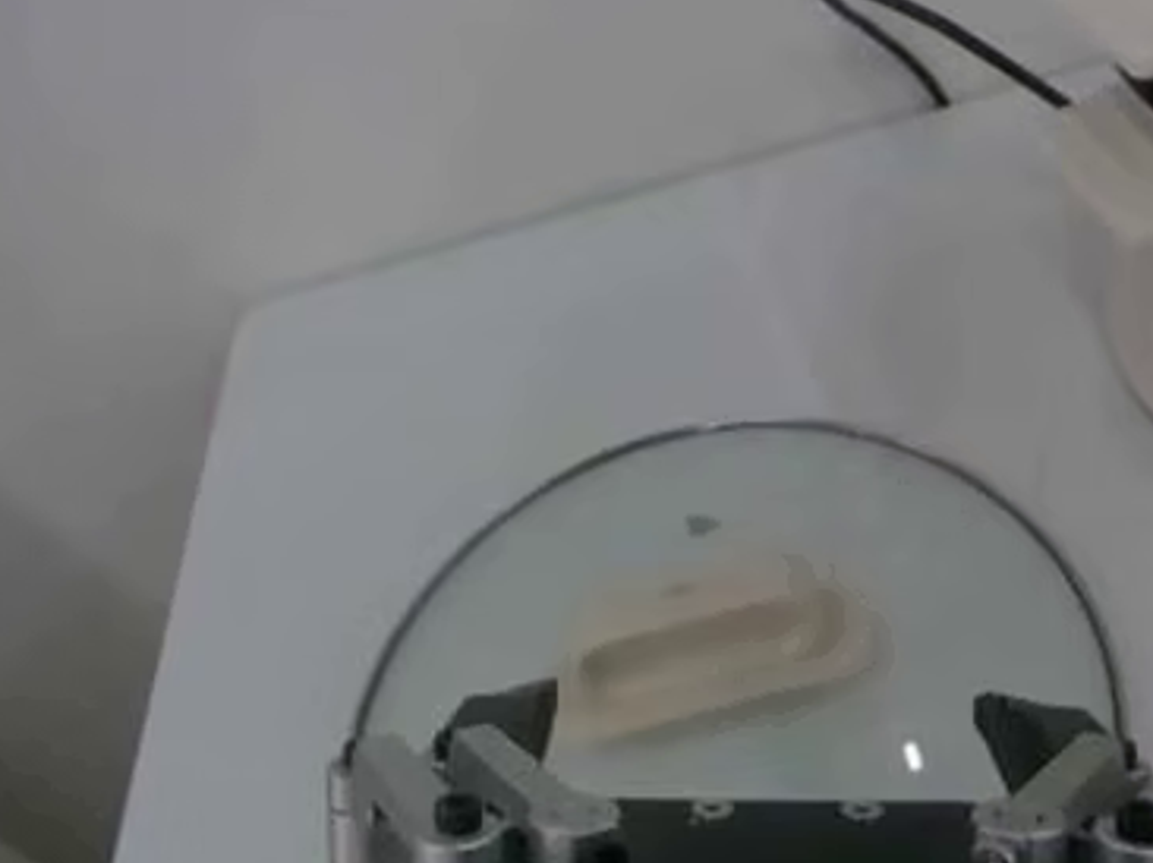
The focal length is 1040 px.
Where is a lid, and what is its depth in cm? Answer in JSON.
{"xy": [767, 584], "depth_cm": 34.7}
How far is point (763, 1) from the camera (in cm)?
57.3
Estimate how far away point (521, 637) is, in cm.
40.7
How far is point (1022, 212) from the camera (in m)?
0.55
